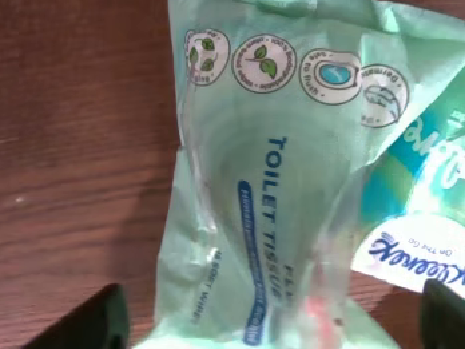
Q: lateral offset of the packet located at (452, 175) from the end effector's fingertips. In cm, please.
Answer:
4.7 centimetres right
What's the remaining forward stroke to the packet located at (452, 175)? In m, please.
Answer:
0.029 metres
